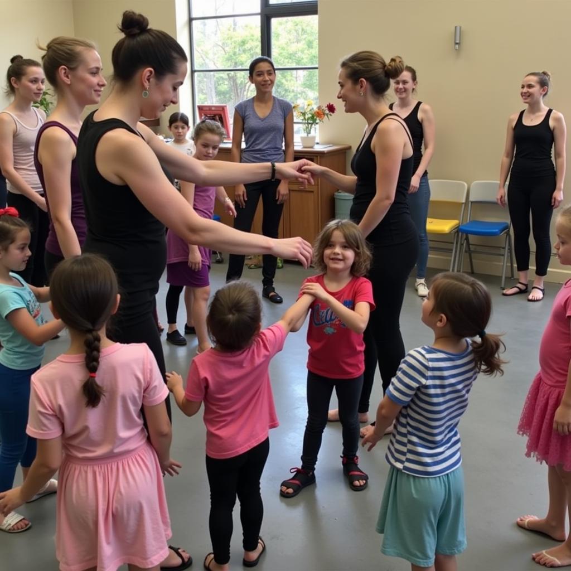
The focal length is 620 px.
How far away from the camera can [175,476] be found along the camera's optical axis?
7.95 ft

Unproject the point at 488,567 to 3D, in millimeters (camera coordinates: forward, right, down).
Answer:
(1917, 630, 878)

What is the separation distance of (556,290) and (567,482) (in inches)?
125

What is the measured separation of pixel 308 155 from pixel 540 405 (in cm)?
384

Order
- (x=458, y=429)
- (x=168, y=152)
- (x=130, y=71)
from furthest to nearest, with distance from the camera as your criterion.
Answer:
(x=458, y=429) > (x=168, y=152) > (x=130, y=71)

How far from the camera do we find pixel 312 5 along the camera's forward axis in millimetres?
5809

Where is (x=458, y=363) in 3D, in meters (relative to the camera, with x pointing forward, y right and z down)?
(1.58, 0.44, 0.20)

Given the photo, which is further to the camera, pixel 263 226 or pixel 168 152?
pixel 263 226

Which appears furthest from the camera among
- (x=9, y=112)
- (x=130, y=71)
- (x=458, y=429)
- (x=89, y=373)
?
(x=9, y=112)

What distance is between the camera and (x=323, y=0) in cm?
543

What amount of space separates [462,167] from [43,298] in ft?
12.9

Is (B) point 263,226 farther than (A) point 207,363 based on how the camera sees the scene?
Yes

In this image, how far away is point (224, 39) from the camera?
654 cm

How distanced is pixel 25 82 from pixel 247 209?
1.70 m

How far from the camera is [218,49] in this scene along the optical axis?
6.62 meters

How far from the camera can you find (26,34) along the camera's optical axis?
6461 mm

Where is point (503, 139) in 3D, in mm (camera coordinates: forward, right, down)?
(4926, 1745, -1165)

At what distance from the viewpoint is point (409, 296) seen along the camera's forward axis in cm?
469

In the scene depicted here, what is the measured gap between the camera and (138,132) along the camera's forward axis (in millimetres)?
1728

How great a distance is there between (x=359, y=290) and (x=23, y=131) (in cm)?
235

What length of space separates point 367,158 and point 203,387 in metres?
1.21

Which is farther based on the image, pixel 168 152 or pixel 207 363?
pixel 168 152

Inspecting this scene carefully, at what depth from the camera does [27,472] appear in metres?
2.24
